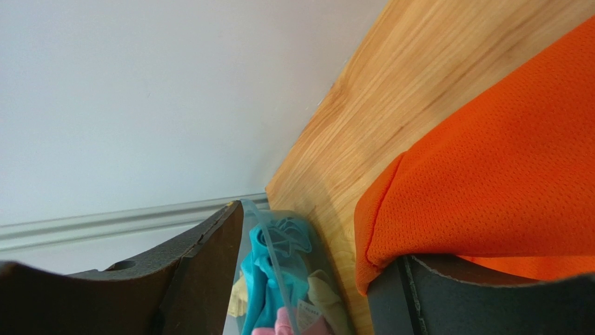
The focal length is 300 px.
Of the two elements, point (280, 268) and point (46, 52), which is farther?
point (280, 268)

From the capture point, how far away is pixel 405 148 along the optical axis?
0.771 ft

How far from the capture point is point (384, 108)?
0.252 meters

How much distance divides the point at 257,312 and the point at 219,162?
0.194m

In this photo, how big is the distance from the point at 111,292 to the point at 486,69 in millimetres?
202

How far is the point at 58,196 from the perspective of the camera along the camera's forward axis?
1.221 feet

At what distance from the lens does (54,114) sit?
249 mm

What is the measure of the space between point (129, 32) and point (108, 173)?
0.215 m

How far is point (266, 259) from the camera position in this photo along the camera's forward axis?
30.6cm

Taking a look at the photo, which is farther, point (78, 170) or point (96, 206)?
point (96, 206)

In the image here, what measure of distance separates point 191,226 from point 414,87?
43.2 cm

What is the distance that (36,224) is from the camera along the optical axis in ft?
1.375

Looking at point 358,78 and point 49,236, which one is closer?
point 358,78

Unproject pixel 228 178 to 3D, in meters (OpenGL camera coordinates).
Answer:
(-0.112, -0.012, -0.464)

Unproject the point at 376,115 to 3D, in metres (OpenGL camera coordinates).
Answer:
(0.065, 0.048, -0.262)

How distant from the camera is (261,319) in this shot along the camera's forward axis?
0.322 m

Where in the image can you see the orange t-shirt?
(503, 174)

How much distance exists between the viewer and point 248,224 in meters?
0.359
